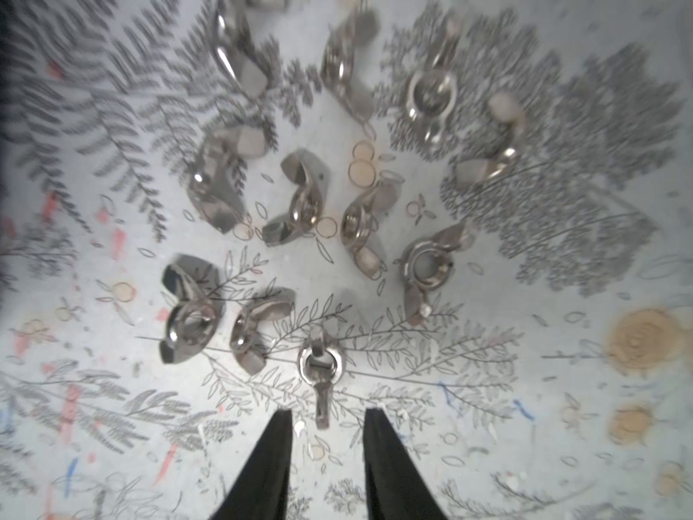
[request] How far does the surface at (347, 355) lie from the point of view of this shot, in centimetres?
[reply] 12.7
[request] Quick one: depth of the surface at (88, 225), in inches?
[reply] 4.3
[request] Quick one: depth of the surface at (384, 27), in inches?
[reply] 4.2
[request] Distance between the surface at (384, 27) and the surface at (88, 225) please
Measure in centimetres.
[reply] 13.3
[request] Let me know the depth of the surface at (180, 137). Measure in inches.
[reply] 4.2
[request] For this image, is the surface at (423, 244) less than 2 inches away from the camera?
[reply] no
